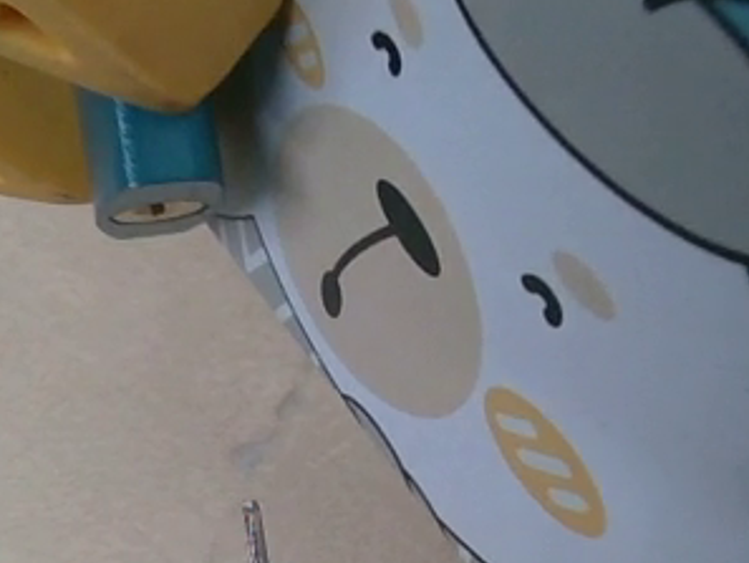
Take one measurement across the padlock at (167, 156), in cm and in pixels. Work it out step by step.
Actual size: about 1.0 cm
Opposite edges: (91, 167), (219, 150)
Size in pixels = sqrt((219 - 91)^2 + (167 - 150)^2) = 129 px
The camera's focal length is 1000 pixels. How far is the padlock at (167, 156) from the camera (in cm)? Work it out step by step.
Depth = focal length * actual size / size in pixels = 1000 * 1.0 / 129 = 7.8 cm
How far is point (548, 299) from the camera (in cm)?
6.3
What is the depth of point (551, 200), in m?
0.060
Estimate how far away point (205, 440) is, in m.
0.183
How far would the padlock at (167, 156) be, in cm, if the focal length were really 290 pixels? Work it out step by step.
Depth = focal length * actual size / size in pixels = 290 * 1.0 / 129 = 2.2 cm
